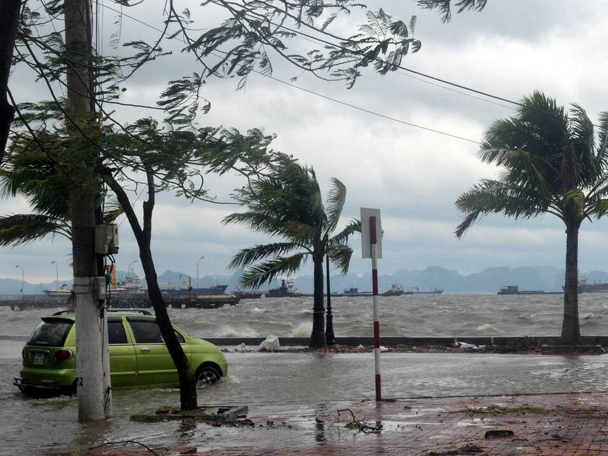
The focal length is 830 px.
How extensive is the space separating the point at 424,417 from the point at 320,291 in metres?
15.2

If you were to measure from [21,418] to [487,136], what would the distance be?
15955mm

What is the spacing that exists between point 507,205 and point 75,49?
17.1 m

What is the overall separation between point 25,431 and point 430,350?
16941 millimetres

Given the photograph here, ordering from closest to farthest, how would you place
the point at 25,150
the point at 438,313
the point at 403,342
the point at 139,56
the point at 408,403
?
the point at 139,56 → the point at 25,150 → the point at 408,403 → the point at 403,342 → the point at 438,313

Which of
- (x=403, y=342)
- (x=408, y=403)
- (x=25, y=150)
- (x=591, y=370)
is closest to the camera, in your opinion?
(x=25, y=150)

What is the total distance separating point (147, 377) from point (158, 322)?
3779mm

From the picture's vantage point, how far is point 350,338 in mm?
28345

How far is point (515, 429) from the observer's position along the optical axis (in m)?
9.12

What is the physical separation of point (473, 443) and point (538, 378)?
29.2ft

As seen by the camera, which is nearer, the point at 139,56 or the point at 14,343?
the point at 139,56

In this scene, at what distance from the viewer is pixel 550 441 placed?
8.21 m

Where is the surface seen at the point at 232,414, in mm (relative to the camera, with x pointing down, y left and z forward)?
(2293, 876, 10267)

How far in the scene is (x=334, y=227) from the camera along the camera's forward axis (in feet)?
84.9

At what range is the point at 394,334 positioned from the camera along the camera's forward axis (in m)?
41.7

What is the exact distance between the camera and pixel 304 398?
47.2ft

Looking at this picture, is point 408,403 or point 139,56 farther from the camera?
point 408,403

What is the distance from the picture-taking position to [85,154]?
8554 mm

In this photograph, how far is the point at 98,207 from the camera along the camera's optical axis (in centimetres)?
1077

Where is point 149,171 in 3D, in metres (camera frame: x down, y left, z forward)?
(-0.57, 1.58, 8.55)

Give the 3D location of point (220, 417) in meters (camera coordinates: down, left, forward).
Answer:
(2.34, 1.03, 10.29)

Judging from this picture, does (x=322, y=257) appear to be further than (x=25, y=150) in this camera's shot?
Yes

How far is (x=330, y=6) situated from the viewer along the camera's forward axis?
7.54m
